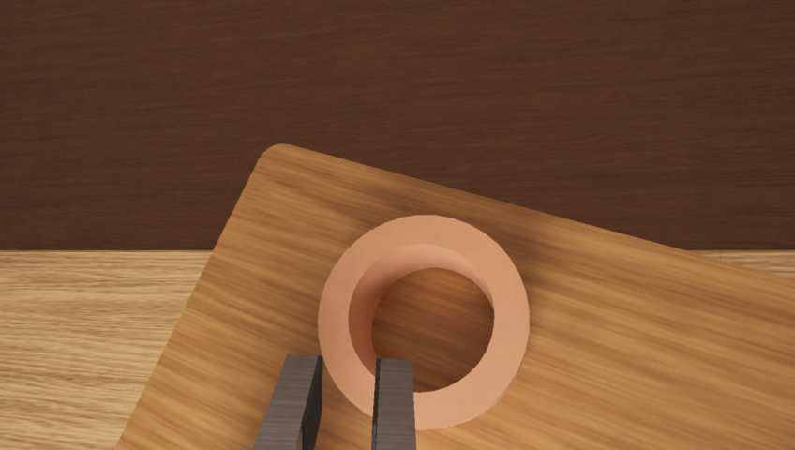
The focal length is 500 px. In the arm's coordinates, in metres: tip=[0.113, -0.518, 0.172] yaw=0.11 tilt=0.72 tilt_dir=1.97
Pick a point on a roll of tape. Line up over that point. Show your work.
Roll of tape: at (396, 261)
Spot straight below the gripper: (405, 393)
Error right in the image ≈ -0.011 m
Error up in the image ≈ 0.073 m
Image right, in the arm's axes = (cos(yaw), sin(yaw)) = (cos(0.11), sin(0.11)) = (0.994, 0.110)
Image up, in the arm's axes = (-sin(yaw), cos(yaw)) = (-0.110, 0.994)
Move = error right × image right + error up × image up = -0.011 × (0.994, 0.110) + 0.073 × (-0.110, 0.994) = (-0.019, 0.071) m
Target = tip + move = (0.113, -0.518) + (-0.019, 0.071) = (0.094, -0.447) m
Distance to move = √((-0.019)² + 0.071²) = 0.073 m
Lined up before the move (within 0.02 m)? 0.073 ≥ 0.02, so no
